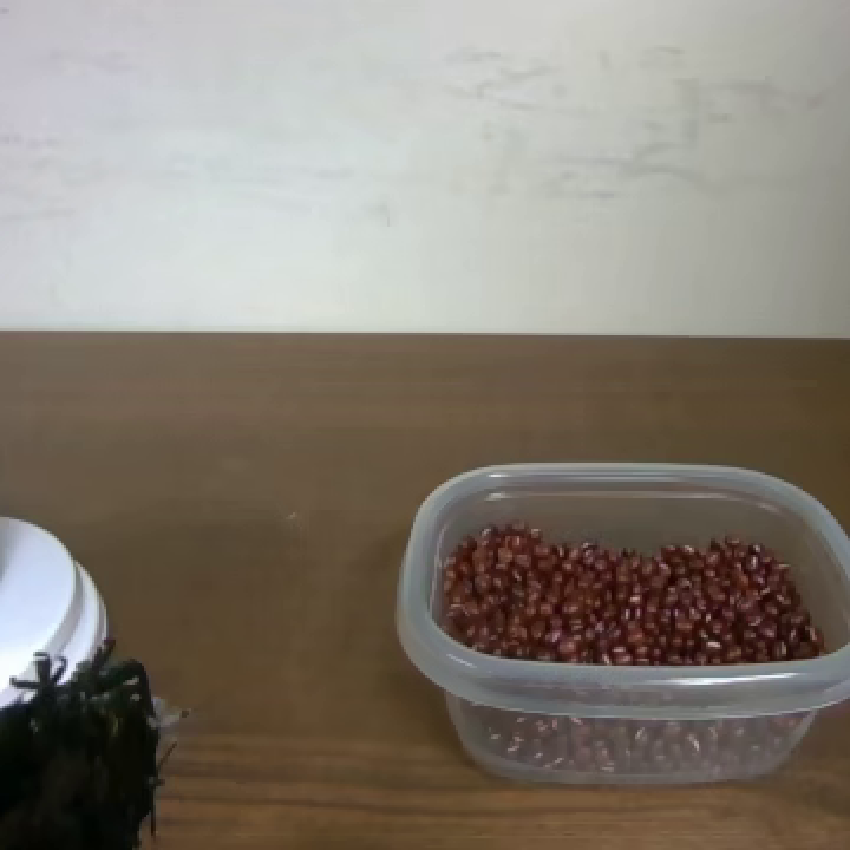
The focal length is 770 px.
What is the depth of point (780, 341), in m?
0.63
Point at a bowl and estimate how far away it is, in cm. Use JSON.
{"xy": [688, 723], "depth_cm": 24.4}
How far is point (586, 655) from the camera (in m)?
0.27
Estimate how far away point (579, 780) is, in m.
0.27
